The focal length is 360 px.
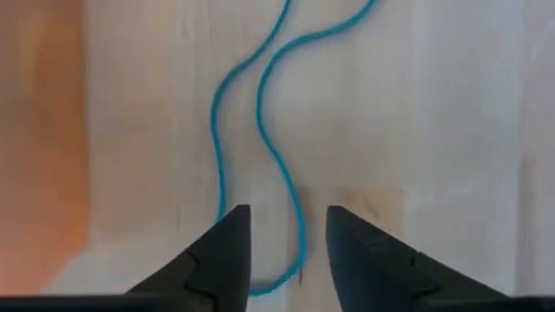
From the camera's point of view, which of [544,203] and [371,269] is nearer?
[371,269]

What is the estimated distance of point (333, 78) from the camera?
0.444ft

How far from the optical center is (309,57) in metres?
0.134

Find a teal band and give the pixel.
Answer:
(261, 122)

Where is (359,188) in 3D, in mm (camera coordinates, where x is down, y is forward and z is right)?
(12, 138, 30)

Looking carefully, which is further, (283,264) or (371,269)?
(283,264)

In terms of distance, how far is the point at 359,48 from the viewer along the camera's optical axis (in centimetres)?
13.5

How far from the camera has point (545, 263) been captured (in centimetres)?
14.2

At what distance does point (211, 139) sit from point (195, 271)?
7.5 centimetres

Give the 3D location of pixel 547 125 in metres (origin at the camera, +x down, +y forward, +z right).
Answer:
(-0.011, 0.140, 0.101)

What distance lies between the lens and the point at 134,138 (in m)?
0.133

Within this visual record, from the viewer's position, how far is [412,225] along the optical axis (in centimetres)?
13.9

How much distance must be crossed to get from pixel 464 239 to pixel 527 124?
4.9cm

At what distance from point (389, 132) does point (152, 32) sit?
3.76 inches

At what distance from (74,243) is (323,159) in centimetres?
10.0

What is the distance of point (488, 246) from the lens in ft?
0.463

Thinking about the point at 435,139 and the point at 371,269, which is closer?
the point at 371,269

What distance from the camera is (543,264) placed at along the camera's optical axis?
0.467 feet
